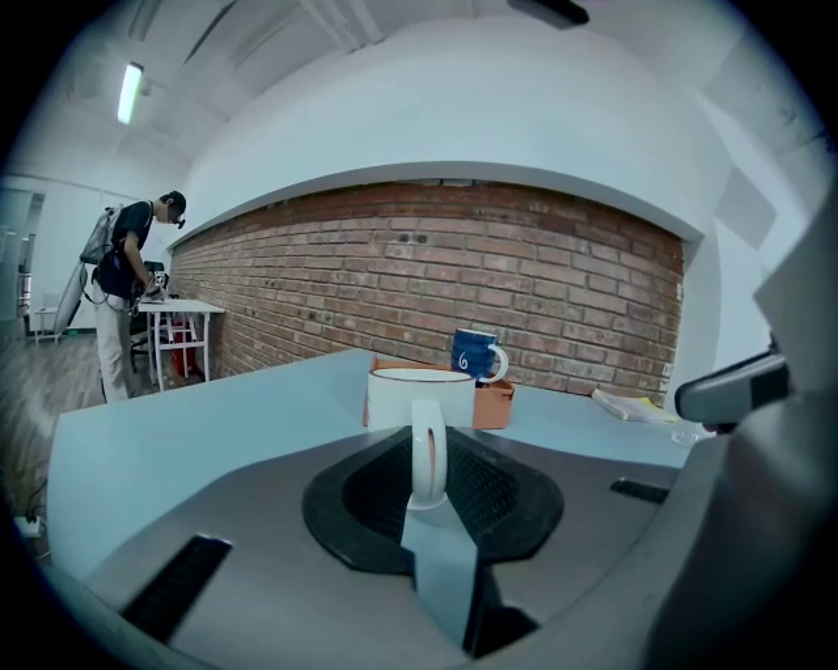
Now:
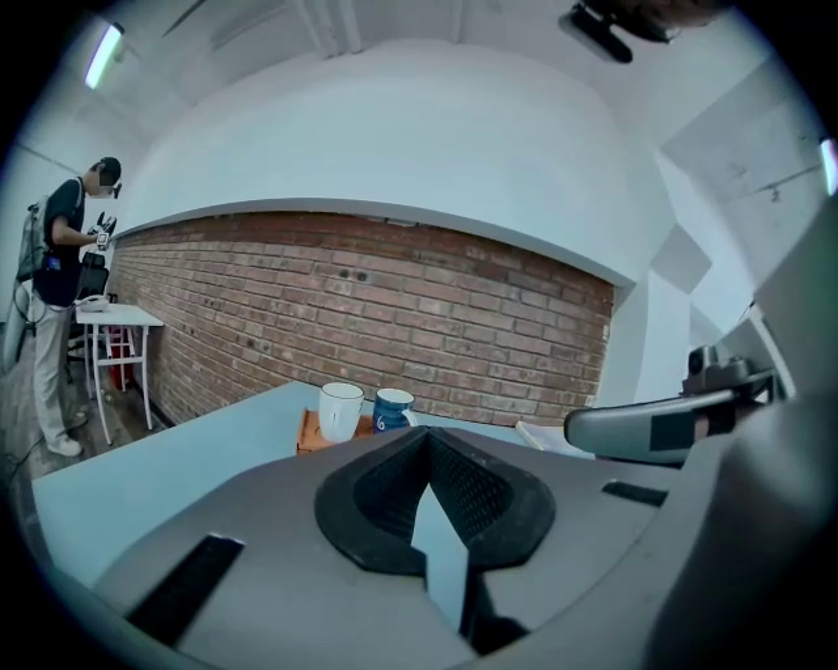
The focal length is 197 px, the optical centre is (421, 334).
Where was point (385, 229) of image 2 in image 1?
[441, 191]
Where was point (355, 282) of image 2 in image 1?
[416, 244]
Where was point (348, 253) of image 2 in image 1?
[406, 218]
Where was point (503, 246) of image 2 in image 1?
[565, 199]
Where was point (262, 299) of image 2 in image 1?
[322, 272]
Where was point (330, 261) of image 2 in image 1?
[388, 227]
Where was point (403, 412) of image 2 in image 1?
[490, 347]
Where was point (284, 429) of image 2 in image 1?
[349, 383]
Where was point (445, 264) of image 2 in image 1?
[508, 220]
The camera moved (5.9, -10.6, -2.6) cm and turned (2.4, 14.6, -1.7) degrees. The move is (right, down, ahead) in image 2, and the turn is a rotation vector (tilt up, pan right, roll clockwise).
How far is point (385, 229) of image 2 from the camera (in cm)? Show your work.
Match in image 1: (441, 191)
Lens distortion: too large to triangulate
Estimated depth ≈ 67.9 cm
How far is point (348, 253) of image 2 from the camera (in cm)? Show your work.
Match in image 1: (406, 218)
Lens distortion: too large to triangulate
Estimated depth ≈ 68.2 cm
